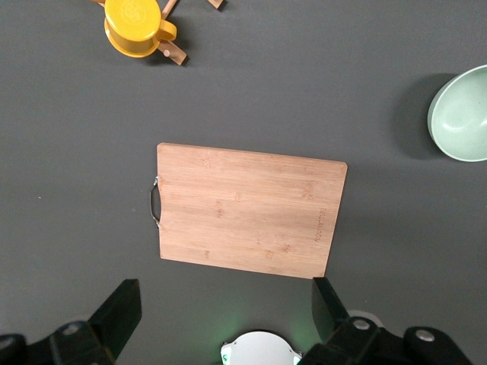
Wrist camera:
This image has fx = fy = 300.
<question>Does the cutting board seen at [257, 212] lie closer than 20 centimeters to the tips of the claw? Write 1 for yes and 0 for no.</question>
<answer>0</answer>
